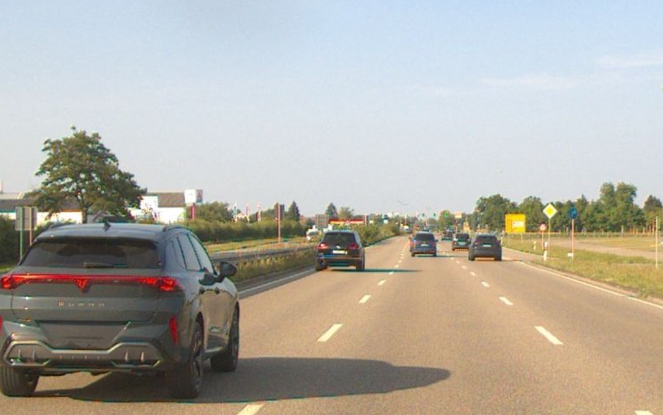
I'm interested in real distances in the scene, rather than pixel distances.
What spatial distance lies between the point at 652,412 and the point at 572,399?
3.37 feet

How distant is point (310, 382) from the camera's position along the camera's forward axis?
1478 centimetres

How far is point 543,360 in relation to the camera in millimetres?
17406

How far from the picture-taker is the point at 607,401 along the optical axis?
13070mm

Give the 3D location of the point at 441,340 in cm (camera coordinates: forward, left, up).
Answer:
(2074, -164, -189)

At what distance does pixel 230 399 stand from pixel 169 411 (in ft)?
3.68

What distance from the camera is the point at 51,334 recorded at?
459 inches

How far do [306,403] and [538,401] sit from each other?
219cm

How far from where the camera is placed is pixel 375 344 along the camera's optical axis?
1997 cm

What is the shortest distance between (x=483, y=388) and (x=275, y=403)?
2.44 metres

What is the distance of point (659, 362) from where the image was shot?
1724 centimetres

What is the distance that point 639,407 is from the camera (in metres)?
12.6

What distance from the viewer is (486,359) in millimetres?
17572

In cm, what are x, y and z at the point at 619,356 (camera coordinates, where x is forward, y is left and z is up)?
(1815, -380, -188)

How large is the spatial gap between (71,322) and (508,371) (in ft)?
20.0

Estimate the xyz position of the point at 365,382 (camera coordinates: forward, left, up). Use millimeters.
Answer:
(14847, -365, -1774)

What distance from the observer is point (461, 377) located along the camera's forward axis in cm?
1542
